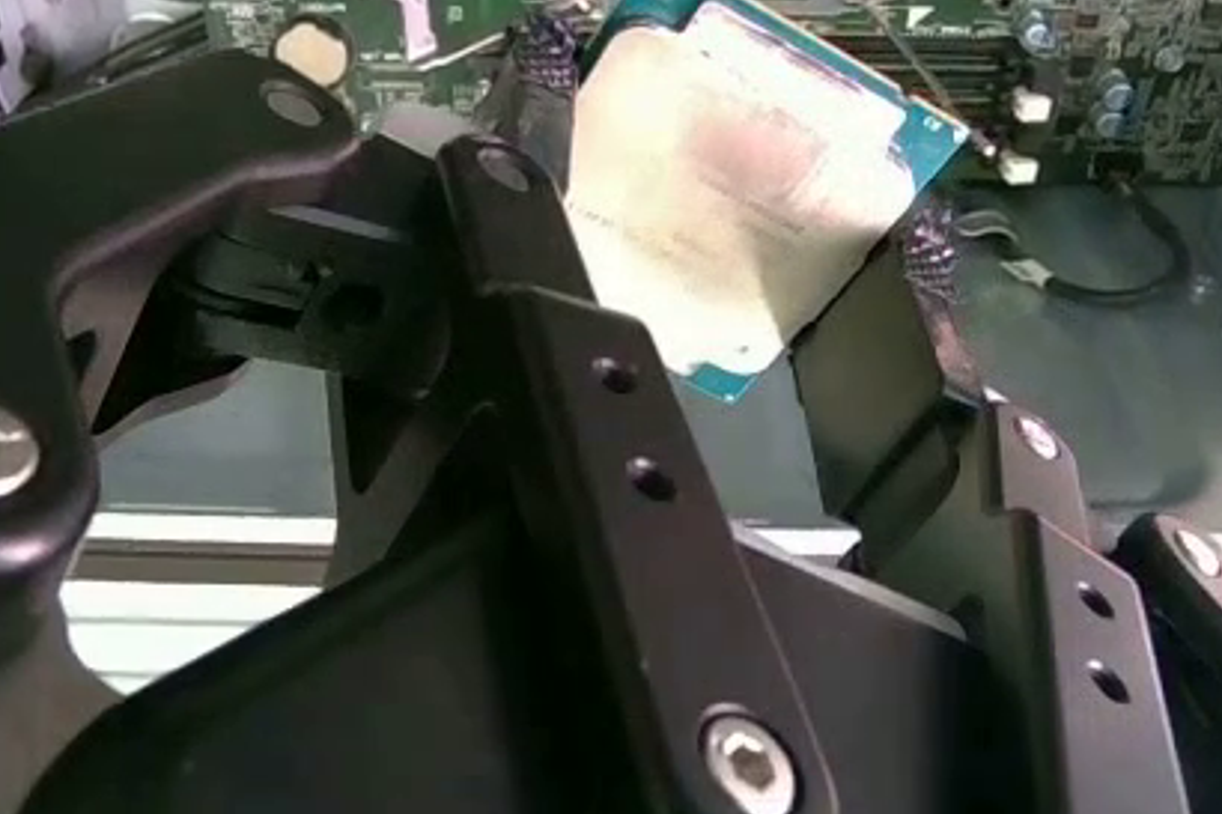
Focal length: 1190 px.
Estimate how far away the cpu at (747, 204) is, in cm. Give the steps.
Physical size: about 4.1 cm
Edge pixels: (575, 96), (855, 272)
Size in pixels = sqrt((855 - 575)^2 + (272 - 96)^2) = 331 px
Distance = focal length * physical size / size in pixels = 1190 * 4.1 / 331 = 14.7 cm
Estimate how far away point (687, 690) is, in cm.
6.4
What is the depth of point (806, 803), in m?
0.062
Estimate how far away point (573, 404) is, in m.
0.081
